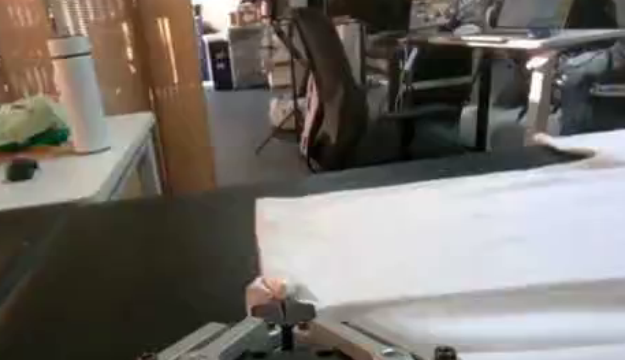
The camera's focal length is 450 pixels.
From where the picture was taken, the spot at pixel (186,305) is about 12.8 in away.
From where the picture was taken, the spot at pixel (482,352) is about 10.4 in away.
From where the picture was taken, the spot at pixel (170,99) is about 86.8 in away.
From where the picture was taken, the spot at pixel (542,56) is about 63.5 in away.
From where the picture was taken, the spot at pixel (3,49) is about 78.2 in away.
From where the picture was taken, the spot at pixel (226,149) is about 141.1 in away.
